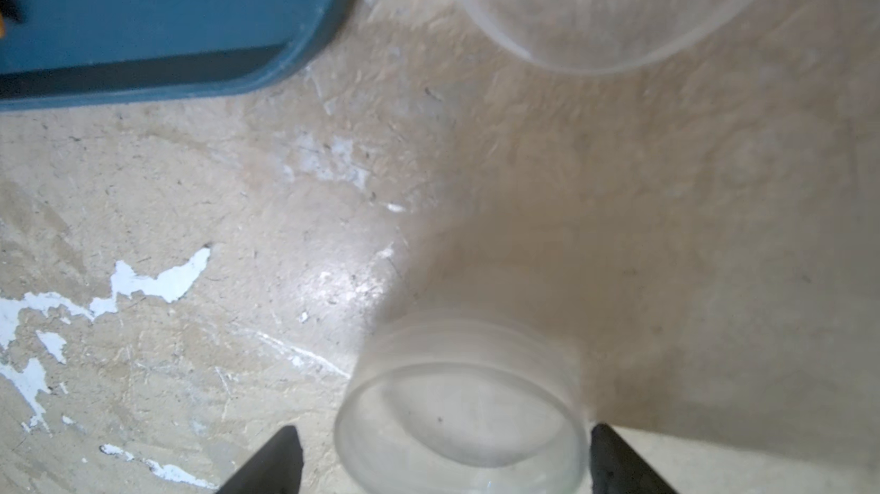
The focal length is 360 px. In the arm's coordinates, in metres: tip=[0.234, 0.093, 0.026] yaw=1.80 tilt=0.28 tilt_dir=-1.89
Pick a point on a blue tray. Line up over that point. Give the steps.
Blue tray: pixel (156, 13)
Spot straight below the gripper: (457, 401)
Gap right in the picture ≈ -0.079 m
Gap up in the picture ≈ 0.101 m
Picture right, in the arm's axes = (cos(yaw), sin(yaw)) = (cos(1.80), sin(1.80)) = (-0.227, 0.974)
Picture up, in the arm's axes = (-sin(yaw), cos(yaw)) = (-0.974, -0.227)
Move = gap right × picture right + gap up × picture up = -0.079 × (-0.227, 0.974) + 0.101 × (-0.974, -0.227) = (-0.080, -0.100) m
Goal = tip + move = (0.234, 0.093) + (-0.080, -0.100) = (0.154, -0.007) m
Length of the move = √((-0.080)² + (-0.100)²) = 0.128 m
Lined up before moving (within 0.02 m)? 0.128 ≥ 0.02, so no
